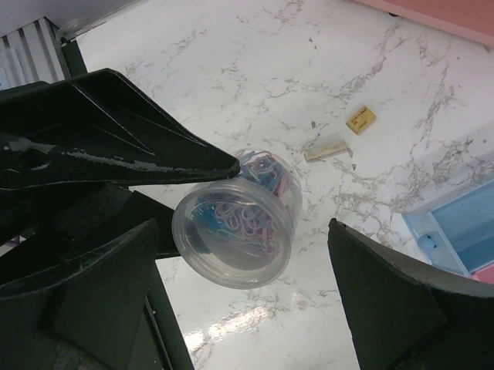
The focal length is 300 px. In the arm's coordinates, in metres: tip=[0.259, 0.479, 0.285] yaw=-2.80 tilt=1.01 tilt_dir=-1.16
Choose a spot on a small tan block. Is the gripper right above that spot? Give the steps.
Small tan block: pixel (363, 119)
Where the gripper would land: (241, 227)
Error right in the picture: about 0.133 m
Error up in the picture: about 0.142 m
Picture right, in the arm's axes = (cos(yaw), sin(yaw)) = (cos(-2.80), sin(-2.80)) = (-0.942, -0.335)
Picture up, in the arm's axes = (-sin(yaw), cos(yaw)) = (0.335, -0.942)
Move = error right * picture right + error up * picture up = 0.133 * (-0.942, -0.335) + 0.142 * (0.335, -0.942) = (-0.078, -0.178) m
Goal = tip + move = (0.259, 0.479) + (-0.078, -0.178) = (0.181, 0.301) m
Length of the move = sqrt((-0.078)^2 + (-0.178)^2) = 0.194 m
Lined up (within 0.02 m)? 0.194 >= 0.02, so no
